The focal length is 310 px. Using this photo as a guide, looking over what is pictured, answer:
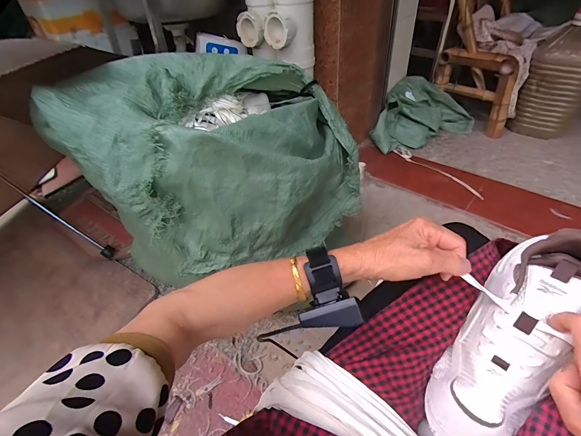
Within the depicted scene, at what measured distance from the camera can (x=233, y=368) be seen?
2.615ft

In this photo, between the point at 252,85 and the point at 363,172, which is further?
the point at 363,172

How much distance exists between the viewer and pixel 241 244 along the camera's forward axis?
0.625 metres

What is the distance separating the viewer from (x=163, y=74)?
27.16 inches

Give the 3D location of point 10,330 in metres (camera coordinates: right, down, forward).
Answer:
(-0.847, 0.340, 0.951)

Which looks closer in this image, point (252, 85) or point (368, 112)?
point (252, 85)

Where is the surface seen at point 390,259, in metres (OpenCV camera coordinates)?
(0.105, 0.044, 0.328)

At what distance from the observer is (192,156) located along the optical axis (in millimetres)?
539

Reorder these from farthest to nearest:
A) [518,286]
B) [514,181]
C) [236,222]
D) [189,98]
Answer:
[514,181]
[189,98]
[236,222]
[518,286]

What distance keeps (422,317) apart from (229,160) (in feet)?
1.261

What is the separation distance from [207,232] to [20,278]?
0.946 m

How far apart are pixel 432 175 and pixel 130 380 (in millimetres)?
1091

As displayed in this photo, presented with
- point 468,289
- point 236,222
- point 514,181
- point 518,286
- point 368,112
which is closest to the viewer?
point 518,286

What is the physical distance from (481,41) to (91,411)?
1479 millimetres

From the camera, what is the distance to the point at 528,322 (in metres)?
0.318

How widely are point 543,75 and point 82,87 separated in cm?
142.3

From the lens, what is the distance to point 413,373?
1.186 feet

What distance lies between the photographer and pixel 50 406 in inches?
7.46

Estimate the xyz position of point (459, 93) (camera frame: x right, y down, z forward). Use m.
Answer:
(0.685, -0.505, 1.273)

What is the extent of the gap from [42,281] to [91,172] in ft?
2.216

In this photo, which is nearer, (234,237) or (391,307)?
(391,307)

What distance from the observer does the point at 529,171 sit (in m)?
1.061

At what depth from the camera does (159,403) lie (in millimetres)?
234
